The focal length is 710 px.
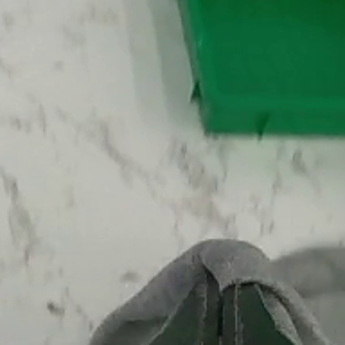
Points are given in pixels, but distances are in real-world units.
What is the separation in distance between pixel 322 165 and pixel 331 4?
24.0 cm

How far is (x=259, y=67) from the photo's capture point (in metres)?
0.727

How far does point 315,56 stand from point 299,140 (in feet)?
0.403

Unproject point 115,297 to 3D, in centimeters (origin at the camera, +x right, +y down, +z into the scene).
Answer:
(-4.3, 9.7, 54.7)

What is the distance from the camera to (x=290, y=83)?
721 mm

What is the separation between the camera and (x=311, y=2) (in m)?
0.804

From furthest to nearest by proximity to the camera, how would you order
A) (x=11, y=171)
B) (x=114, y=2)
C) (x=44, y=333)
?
(x=114, y=2) > (x=11, y=171) > (x=44, y=333)

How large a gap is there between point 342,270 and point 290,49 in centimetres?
26.6

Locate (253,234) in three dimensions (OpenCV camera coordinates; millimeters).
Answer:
(71, 54, 605)

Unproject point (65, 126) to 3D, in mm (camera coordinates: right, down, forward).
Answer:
(-93, -40, 635)

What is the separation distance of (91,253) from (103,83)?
18.4 cm

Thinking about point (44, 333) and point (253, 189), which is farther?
point (253, 189)

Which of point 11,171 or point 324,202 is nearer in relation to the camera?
point 11,171

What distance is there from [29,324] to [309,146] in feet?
1.036

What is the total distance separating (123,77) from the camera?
682 millimetres

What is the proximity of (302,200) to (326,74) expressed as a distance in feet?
0.559

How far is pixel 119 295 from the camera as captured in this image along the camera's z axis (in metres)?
0.548

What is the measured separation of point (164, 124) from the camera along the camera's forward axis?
65.9 centimetres

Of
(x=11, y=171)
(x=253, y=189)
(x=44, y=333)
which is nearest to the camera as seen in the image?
(x=44, y=333)

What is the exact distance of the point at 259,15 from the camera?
77.4 centimetres

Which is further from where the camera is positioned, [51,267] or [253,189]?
[253,189]

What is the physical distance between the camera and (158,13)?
0.746 meters

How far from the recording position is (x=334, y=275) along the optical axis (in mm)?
590
